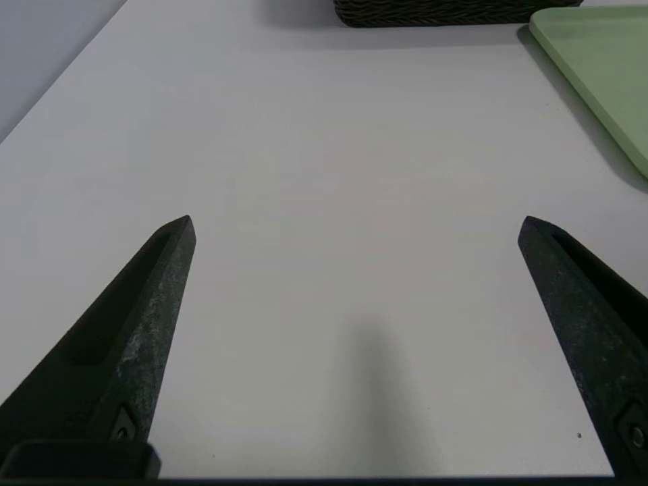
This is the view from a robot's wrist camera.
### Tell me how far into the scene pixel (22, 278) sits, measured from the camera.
23.1 cm

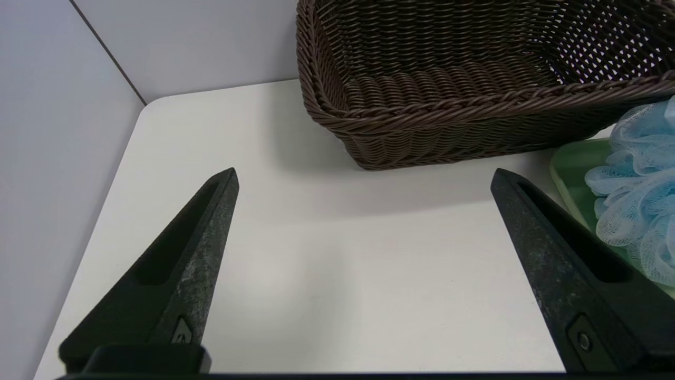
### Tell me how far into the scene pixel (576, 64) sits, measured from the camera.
33.9 cm

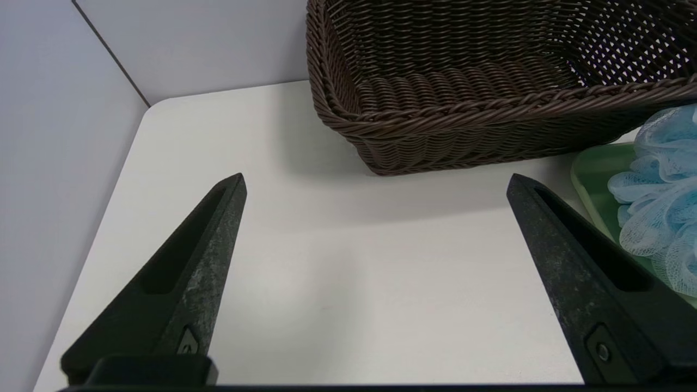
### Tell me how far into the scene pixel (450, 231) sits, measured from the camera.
28.6 cm

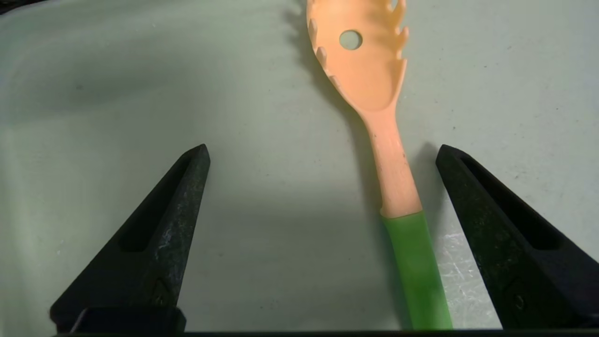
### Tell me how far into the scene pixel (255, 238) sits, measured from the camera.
12.3 cm

